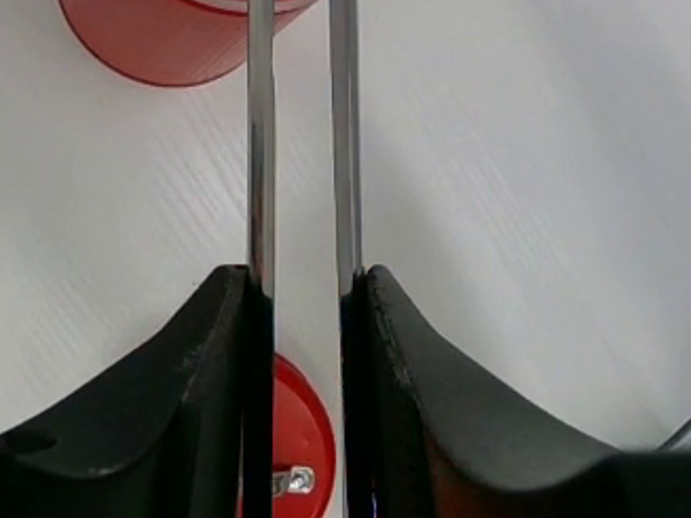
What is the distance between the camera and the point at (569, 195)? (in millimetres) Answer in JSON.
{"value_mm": 460}
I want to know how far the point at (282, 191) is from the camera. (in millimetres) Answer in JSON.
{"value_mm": 398}
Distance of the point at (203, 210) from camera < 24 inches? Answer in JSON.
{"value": true}
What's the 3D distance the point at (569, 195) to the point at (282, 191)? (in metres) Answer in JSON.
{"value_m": 0.165}
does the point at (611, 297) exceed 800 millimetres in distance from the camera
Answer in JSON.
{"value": false}
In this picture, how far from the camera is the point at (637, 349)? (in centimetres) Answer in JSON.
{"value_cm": 47.8}
